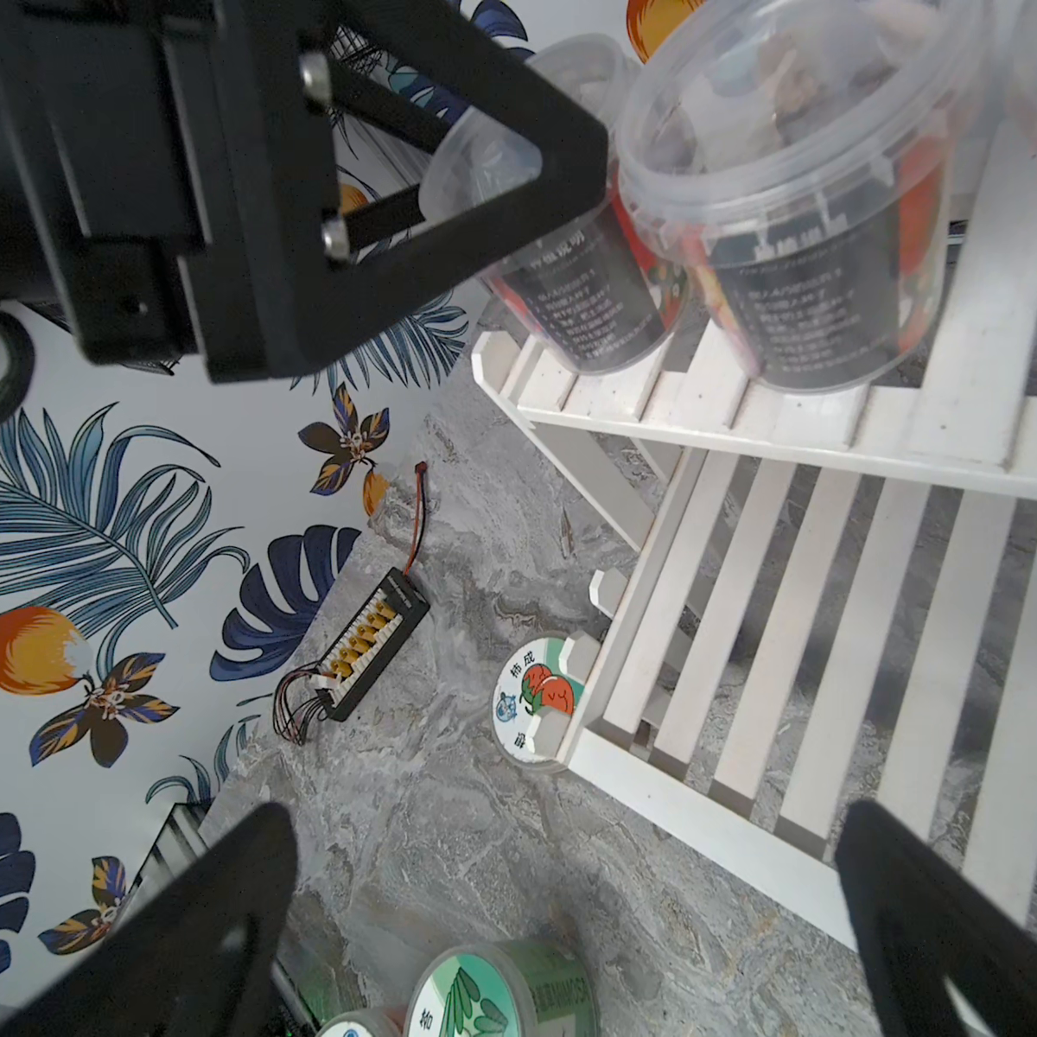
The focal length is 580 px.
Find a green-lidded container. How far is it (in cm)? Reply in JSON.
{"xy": [515, 988], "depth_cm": 31.6}
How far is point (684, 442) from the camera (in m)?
0.181
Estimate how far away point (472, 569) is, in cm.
58.2
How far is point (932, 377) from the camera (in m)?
0.140
